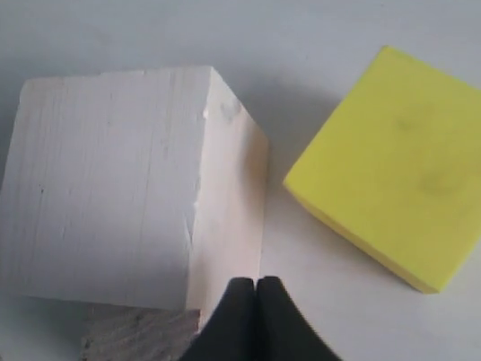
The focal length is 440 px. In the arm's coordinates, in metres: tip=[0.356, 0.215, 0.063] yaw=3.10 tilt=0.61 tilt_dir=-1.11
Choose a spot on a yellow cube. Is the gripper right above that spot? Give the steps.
Yellow cube: pixel (415, 162)
Where the gripper would land: (309, 292)
Gap right in the image ≈ 0.044 m
Gap up in the image ≈ 0.046 m
Image right, in the arm's axes = (cos(yaw), sin(yaw)) = (cos(3.10), sin(3.10)) = (-0.999, 0.042)
Image up, in the arm's axes = (-sin(yaw), cos(yaw)) = (-0.042, -0.999)
Move = gap right × image right + gap up × image up = 0.044 × (-0.999, 0.042) + 0.046 × (-0.042, -0.999) = (-0.046, -0.044) m
New position = tip + move = (0.356, 0.215) + (-0.046, -0.044) = (0.310, 0.171) m
Length of the move = √((-0.046)² + (-0.044)²) = 0.064 m
Lined up (within 0.02 m)? 0.064 ≥ 0.02, so no
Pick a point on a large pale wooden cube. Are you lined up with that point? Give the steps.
Large pale wooden cube: pixel (130, 206)
Where the gripper would land: (309, 292)
Gap right in the image ≈ -0.045 m
Gap up in the image ≈ 0.030 m
Image right, in the arm's axes = (cos(yaw), sin(yaw)) = (cos(3.10), sin(3.10)) = (-0.999, 0.042)
Image up, in the arm's axes = (-sin(yaw), cos(yaw)) = (-0.042, -0.999)
Move = gap right × image right + gap up × image up = -0.045 × (-0.999, 0.042) + 0.030 × (-0.042, -0.999) = (0.044, -0.032) m
New position = tip + move = (0.356, 0.215) + (0.044, -0.032) = (0.400, 0.183) m
Length of the move = √(0.044² + (-0.032)²) = 0.054 m
Lined up (within 0.02 m)? 0.054 ≥ 0.02, so no
